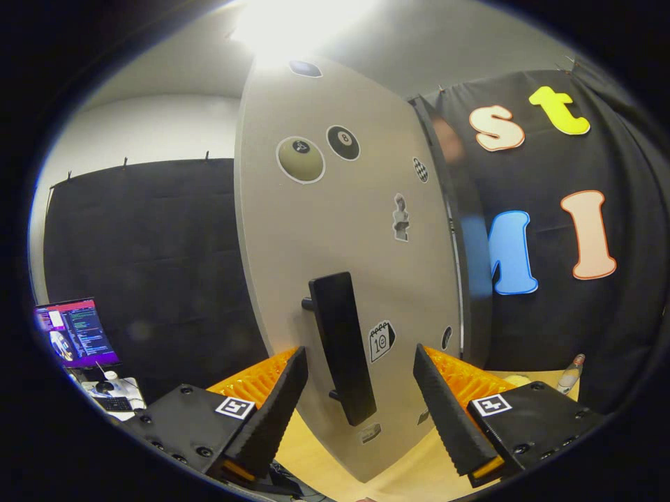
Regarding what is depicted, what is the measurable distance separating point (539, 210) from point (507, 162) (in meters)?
0.212

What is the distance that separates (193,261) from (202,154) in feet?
2.675

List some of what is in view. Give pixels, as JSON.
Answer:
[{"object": "shoe cabinet door", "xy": [336, 230]}, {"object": "small bottle", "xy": [570, 374]}, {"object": "laptop", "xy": [78, 333]}]

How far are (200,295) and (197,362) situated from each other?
392 mm

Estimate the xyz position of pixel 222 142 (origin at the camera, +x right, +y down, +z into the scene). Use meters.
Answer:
(-0.889, -0.951, 1.418)

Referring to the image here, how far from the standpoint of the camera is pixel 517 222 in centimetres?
53.9

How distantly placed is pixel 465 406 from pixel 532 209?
0.733 meters

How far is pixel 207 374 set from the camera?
0.869 meters

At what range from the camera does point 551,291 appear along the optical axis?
1.476ft

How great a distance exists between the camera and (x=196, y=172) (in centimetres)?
105.4

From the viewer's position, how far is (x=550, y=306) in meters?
0.448

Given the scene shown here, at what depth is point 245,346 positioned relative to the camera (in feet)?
3.477

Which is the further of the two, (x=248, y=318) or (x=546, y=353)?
(x=248, y=318)

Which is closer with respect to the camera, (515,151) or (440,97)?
(515,151)

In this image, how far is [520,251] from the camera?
21.04 inches

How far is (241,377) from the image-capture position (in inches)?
3.84

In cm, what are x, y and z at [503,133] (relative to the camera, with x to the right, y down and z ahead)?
(55.4, -48.1, 52.1)
